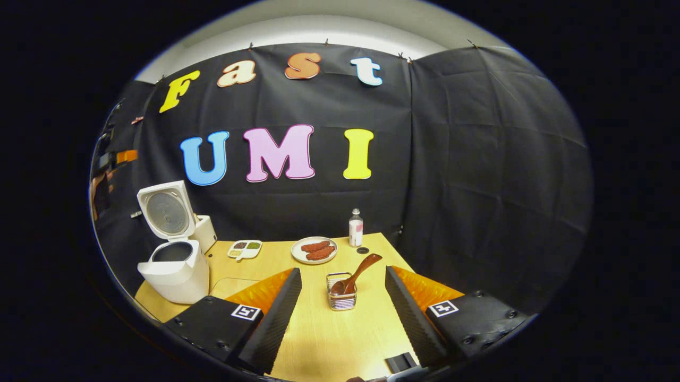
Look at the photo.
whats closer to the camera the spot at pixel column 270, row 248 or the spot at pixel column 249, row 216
The spot at pixel column 270, row 248
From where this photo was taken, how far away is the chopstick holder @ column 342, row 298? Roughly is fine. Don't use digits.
Thirty-six centimetres
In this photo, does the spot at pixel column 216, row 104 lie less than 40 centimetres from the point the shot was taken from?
No
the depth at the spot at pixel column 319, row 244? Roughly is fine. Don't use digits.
Seventy-four centimetres
